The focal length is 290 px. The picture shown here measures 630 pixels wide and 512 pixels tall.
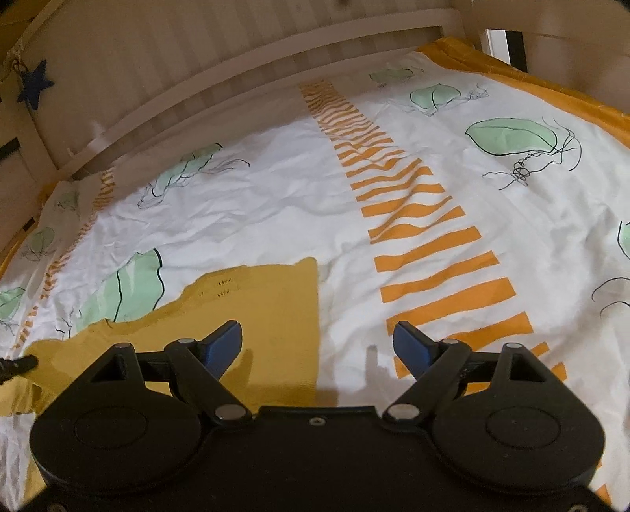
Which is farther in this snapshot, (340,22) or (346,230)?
(340,22)

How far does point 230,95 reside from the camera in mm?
903

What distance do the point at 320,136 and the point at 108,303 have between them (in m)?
0.446

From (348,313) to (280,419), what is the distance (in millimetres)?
167

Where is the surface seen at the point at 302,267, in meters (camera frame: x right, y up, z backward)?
(-0.014, -0.007, -0.260)

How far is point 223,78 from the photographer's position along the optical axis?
32.77 inches

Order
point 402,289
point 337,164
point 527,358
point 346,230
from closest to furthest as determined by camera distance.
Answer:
point 527,358, point 402,289, point 346,230, point 337,164

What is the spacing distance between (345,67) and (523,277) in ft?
2.942

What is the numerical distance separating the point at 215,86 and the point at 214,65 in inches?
3.18

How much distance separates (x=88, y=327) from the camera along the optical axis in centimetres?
34.4

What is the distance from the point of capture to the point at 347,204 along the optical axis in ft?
1.051

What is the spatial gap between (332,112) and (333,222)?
0.418 meters

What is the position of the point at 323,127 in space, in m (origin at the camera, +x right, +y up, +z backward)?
(0.009, 0.263, -0.545)

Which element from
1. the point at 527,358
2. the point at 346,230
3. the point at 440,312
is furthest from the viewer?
the point at 346,230

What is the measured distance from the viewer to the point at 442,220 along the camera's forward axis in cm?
25.2

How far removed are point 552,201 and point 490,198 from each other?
7.1cm

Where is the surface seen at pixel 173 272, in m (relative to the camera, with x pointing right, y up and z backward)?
(-0.180, -0.016, -0.333)

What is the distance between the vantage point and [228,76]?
0.829 meters

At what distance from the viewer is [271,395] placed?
178mm

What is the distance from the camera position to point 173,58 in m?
0.784

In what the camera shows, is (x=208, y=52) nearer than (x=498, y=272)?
No

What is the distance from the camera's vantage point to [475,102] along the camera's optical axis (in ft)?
1.378

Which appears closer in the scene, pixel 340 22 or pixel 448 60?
pixel 448 60
